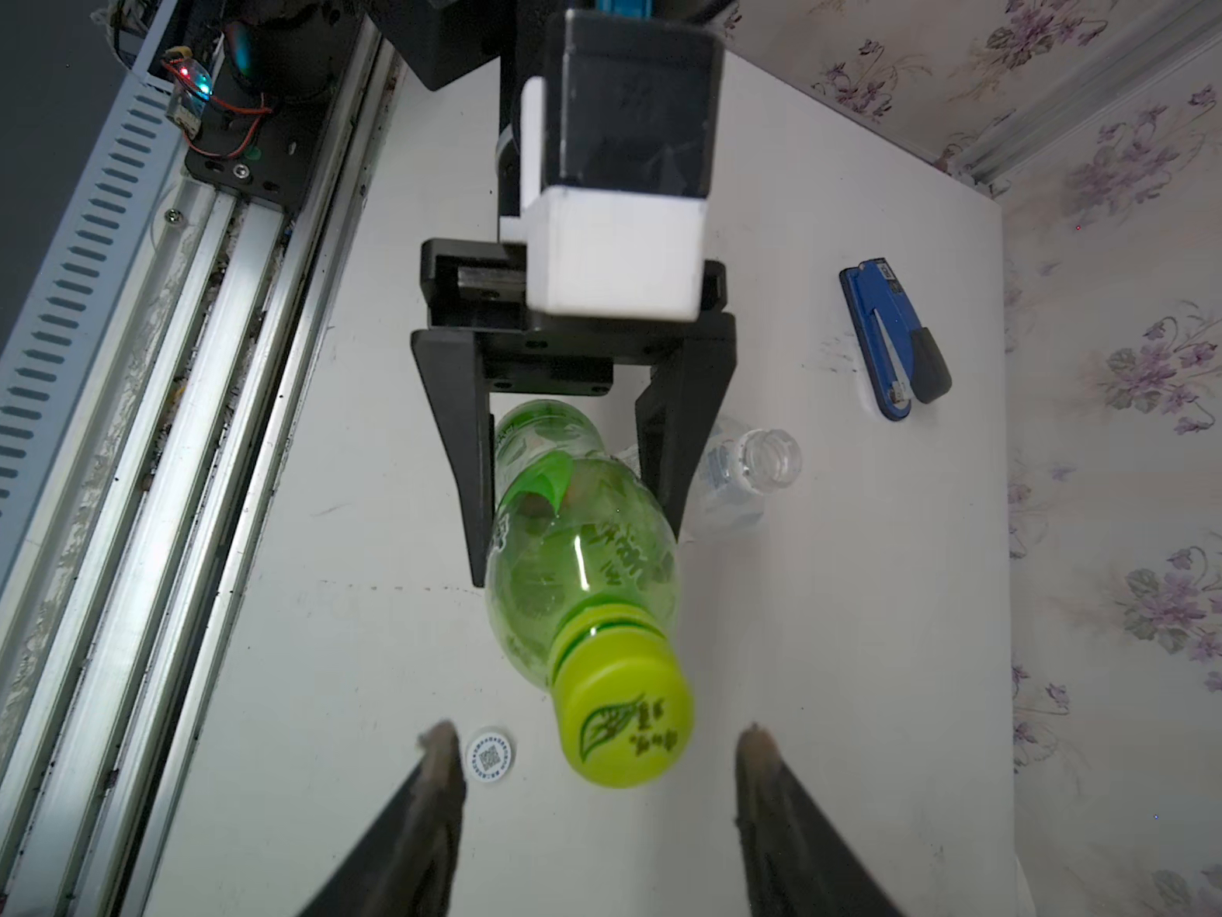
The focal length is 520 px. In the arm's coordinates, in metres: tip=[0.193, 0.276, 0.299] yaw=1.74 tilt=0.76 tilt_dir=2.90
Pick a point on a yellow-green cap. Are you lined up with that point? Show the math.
Yellow-green cap: pixel (621, 693)
Where the gripper would land if lowered vertically: (586, 752)
Error right in the picture ≈ 0.006 m
Error up in the picture ≈ 0.010 m
Picture right, in the arm's axes = (cos(yaw), sin(yaw)) = (cos(1.74), sin(1.74)) = (-0.168, 0.986)
Picture up, in the arm's axes = (-sin(yaw), cos(yaw)) = (-0.986, -0.168)
Move = error right · picture right + error up · picture up = 0.006 · (-0.168, 0.986) + 0.010 · (-0.986, -0.168) = (-0.011, 0.004) m
New position = tip + move = (0.193, 0.276) + (-0.011, 0.004) = (0.182, 0.280) m
Length of the move = √((-0.011)² + 0.004²) = 0.012 m
Lined up (within 0.02 m)? 0.012 < 0.02, so yes
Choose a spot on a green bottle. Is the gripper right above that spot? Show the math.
Green bottle: pixel (580, 584)
Where the gripper would land if lowered vertically: (586, 752)
Error right in the picture ≈ 0.007 m
Error up in the picture ≈ 0.030 m
Picture right, in the arm's axes = (cos(yaw), sin(yaw)) = (cos(1.74), sin(1.74)) = (-0.168, 0.986)
Picture up, in the arm's axes = (-sin(yaw), cos(yaw)) = (-0.986, -0.168)
Move = error right · picture right + error up · picture up = 0.007 · (-0.168, 0.986) + 0.030 · (-0.986, -0.168) = (-0.031, 0.002) m
New position = tip + move = (0.193, 0.276) + (-0.031, 0.002) = (0.162, 0.278) m
Length of the move = √((-0.031)² + 0.002²) = 0.031 m
Lined up (within 0.02 m)? 0.031 ≥ 0.02, so no
